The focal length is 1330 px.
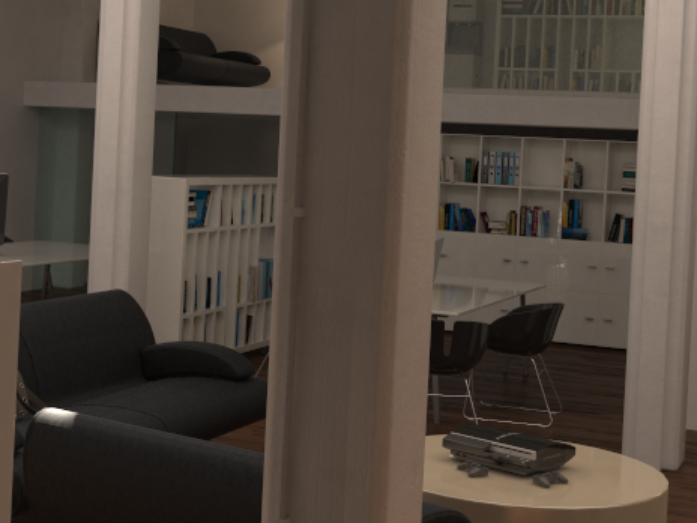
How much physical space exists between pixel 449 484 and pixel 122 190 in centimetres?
562

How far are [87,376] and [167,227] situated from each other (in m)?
3.58

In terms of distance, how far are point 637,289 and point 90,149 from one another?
1047 cm

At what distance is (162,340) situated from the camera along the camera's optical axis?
12.5 metres

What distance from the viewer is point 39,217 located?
19.0 m

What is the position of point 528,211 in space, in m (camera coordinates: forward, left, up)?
(16.31, -2.19, 0.62)

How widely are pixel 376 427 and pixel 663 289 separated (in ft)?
20.6

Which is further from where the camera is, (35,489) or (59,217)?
(59,217)

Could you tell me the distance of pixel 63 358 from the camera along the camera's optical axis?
8826 mm

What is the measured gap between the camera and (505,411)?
39.3 ft

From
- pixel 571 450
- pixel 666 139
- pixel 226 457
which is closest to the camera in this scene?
pixel 226 457

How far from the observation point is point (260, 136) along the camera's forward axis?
22.5 meters

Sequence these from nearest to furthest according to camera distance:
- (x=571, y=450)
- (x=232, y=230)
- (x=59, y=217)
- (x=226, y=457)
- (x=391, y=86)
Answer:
(x=391, y=86), (x=226, y=457), (x=571, y=450), (x=232, y=230), (x=59, y=217)

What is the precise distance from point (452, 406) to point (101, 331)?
3889mm

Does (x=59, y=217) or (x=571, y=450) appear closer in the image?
(x=571, y=450)

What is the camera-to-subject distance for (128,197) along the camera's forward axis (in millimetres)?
11639

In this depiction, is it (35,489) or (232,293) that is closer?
(35,489)

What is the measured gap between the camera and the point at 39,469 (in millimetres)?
5405

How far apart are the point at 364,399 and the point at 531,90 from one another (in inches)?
521

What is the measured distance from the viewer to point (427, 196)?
13.7 feet

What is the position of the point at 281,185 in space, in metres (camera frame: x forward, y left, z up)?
(4.09, 0.21, 0.23)

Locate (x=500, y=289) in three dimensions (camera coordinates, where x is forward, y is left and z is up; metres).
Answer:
(13.17, -1.49, -0.27)

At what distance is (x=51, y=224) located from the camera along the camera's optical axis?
18884 millimetres
